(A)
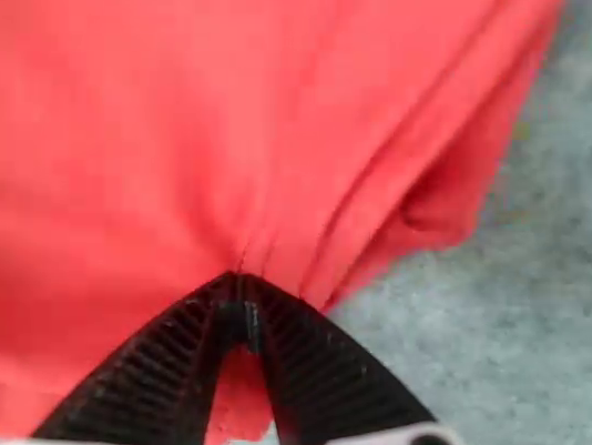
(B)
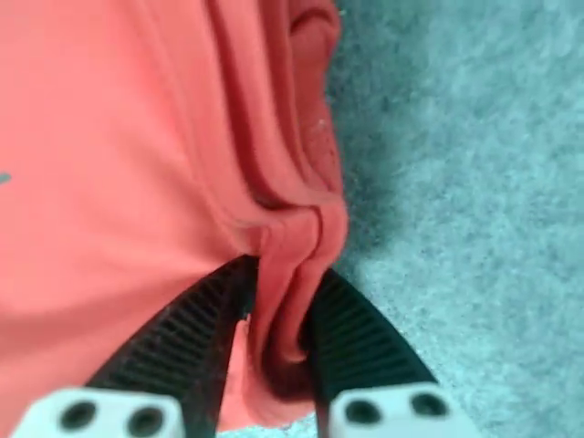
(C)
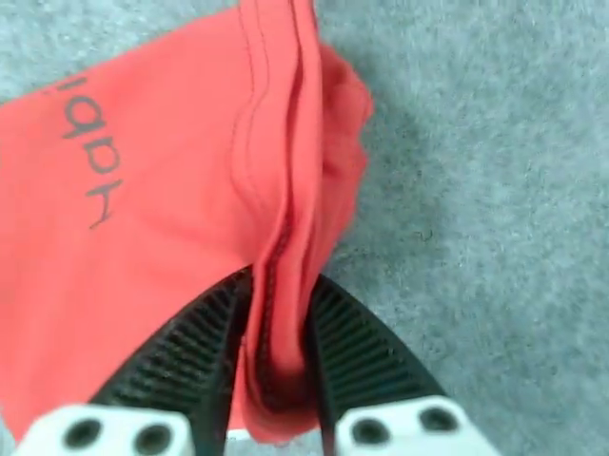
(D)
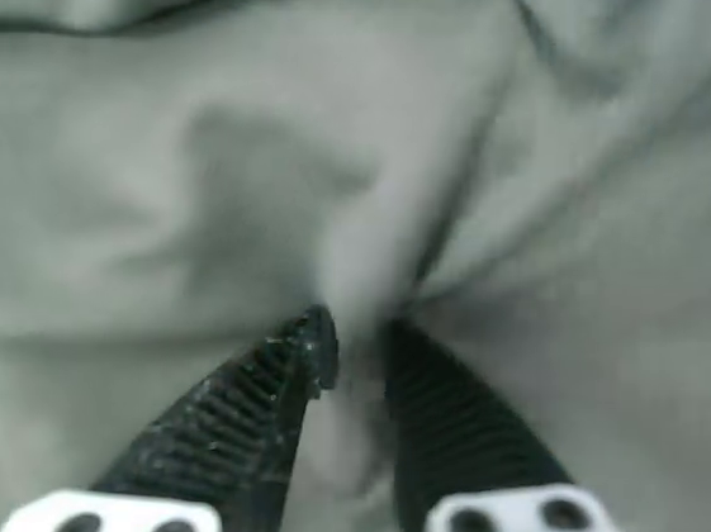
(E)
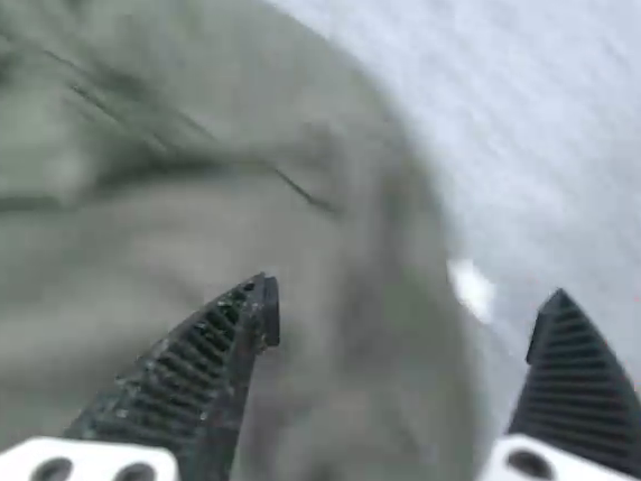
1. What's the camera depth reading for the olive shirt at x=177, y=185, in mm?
178
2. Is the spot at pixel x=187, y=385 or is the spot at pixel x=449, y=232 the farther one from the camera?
spot at pixel x=449, y=232
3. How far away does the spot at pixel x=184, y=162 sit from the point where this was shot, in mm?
176
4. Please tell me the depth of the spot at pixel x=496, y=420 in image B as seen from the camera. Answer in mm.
150
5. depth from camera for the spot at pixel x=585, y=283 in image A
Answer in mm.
124
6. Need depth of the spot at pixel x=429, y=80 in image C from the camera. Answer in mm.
172
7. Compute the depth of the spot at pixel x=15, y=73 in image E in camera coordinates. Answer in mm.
172
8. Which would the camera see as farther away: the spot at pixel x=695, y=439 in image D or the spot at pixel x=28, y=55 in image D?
spot at pixel x=695, y=439 in image D
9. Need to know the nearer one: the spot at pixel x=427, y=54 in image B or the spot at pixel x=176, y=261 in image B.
spot at pixel x=427, y=54 in image B
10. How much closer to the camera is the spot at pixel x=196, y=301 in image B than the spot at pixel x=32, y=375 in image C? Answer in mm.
54
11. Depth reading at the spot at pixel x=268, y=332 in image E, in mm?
127
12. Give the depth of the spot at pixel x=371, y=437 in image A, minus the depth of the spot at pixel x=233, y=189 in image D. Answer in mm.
-34
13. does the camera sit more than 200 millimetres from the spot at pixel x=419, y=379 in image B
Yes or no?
No.
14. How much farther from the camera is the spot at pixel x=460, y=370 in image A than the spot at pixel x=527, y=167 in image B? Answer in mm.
34
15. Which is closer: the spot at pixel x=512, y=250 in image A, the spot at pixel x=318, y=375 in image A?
spot at pixel x=318, y=375 in image A
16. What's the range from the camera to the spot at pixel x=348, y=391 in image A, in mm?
92
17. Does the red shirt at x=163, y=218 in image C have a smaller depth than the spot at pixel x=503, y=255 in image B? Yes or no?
No.
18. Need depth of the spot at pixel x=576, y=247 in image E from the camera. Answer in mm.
187
